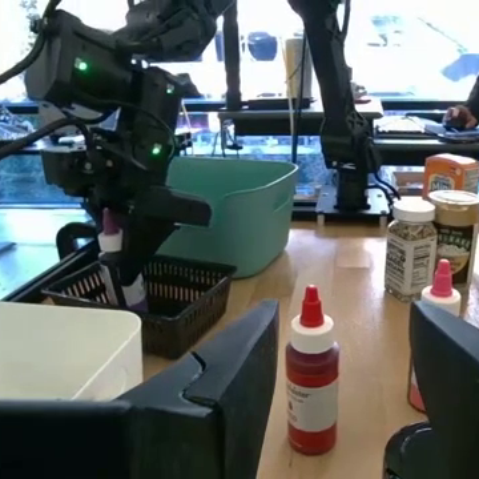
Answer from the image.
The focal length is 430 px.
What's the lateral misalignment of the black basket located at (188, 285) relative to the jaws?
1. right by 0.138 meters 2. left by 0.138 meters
2

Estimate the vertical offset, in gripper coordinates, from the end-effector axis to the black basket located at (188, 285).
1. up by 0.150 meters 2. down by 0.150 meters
2

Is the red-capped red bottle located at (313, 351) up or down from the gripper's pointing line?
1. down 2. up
1

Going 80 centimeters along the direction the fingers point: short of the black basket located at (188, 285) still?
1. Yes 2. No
2

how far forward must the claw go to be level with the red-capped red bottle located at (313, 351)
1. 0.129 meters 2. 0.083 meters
1

